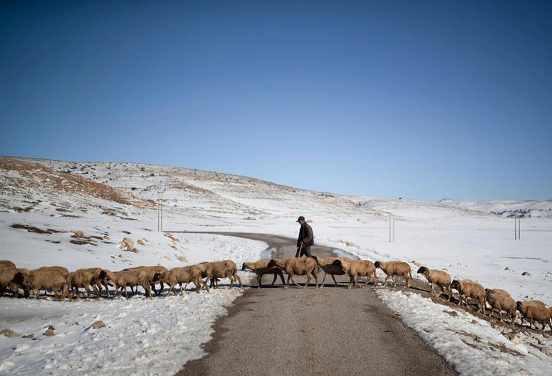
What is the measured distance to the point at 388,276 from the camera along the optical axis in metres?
15.5

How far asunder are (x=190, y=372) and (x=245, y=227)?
58.5 meters

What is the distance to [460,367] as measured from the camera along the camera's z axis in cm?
675

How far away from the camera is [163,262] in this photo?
22.1m

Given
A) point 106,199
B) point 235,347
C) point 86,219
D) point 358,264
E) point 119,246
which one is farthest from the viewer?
point 106,199

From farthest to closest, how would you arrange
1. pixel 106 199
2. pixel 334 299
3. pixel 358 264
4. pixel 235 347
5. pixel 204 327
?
1. pixel 106 199
2. pixel 358 264
3. pixel 334 299
4. pixel 204 327
5. pixel 235 347

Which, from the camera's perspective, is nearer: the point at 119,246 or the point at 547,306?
the point at 547,306

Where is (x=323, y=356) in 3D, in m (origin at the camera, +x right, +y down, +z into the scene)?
(0.89, 3.17, 7.14)

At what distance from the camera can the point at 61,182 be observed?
63.0 m

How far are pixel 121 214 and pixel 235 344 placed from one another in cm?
5592

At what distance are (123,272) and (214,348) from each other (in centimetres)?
743

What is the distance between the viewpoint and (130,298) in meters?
13.2

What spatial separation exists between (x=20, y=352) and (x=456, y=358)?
28.0 feet

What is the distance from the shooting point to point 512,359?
293 inches

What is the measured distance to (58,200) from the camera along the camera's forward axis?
52.5 meters

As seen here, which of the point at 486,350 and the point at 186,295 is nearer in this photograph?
the point at 486,350

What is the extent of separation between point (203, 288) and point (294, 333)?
7011 mm

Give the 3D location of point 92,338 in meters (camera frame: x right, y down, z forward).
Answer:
(-4.06, 3.33, 8.41)

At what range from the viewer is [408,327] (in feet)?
30.2

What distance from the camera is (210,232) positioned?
5016 cm

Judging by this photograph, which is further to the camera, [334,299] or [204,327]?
[334,299]

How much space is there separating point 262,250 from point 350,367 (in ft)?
80.0

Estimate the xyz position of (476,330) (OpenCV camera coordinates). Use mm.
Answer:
(5116, 3636, 9719)
